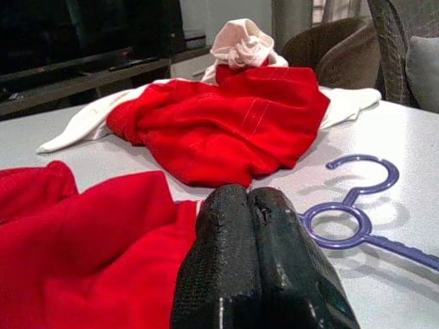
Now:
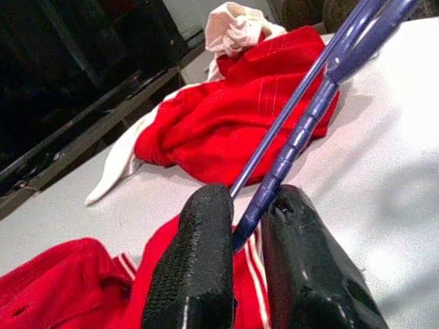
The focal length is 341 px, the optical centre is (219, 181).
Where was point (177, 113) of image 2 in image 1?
[164, 99]
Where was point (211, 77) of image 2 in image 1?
[205, 79]
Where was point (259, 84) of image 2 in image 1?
[250, 102]
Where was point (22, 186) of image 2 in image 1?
out of view
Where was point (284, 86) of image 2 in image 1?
[272, 112]
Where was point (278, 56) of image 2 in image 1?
[276, 84]
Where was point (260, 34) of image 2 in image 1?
[265, 59]
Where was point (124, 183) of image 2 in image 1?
[84, 145]
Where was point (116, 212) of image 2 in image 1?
hidden
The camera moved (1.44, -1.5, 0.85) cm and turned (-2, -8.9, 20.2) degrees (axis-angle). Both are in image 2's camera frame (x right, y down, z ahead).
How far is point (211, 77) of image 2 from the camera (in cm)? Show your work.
In image 1: (205, 79)
Lens distortion: small
Corrected for the turn = (205, 79) rotated by (2, 8.9, -20.2) degrees = (220, 68)
Parallax in x = 220 - 211 = 9 px, too small to triangulate
Depth: about 53.4 cm
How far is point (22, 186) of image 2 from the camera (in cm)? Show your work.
In image 1: out of view, so can't triangulate
Depth: about 140.3 cm
